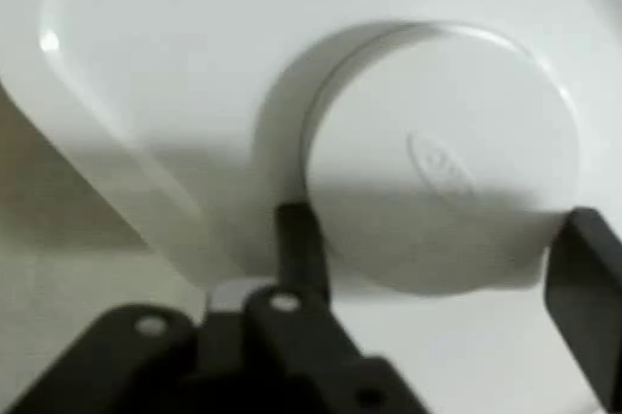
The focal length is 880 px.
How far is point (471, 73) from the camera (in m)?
0.15
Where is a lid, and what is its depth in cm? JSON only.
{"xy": [339, 4], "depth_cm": 15.9}
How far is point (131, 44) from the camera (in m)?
0.16
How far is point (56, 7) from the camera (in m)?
0.16
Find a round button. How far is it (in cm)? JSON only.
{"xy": [441, 126], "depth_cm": 15.7}
